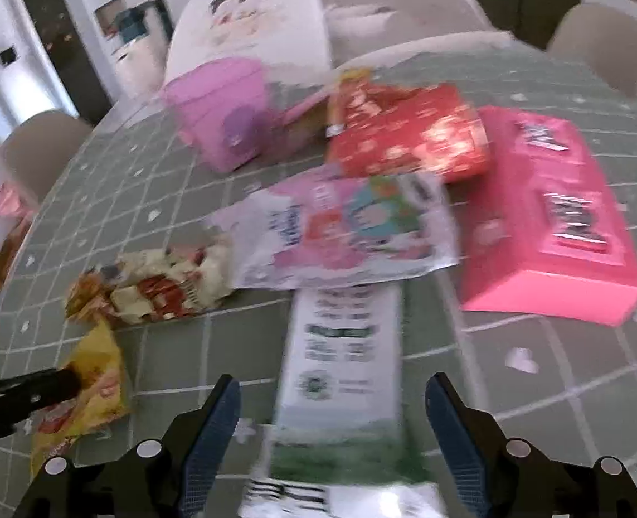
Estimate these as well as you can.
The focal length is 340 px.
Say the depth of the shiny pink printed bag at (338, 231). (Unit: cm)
The camera is separated from the shiny pink printed bag at (338, 231) by 16.4 cm.
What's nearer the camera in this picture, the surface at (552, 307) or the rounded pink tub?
When the surface at (552, 307) and the rounded pink tub are compared by distance to the camera, the closer is the surface at (552, 307).
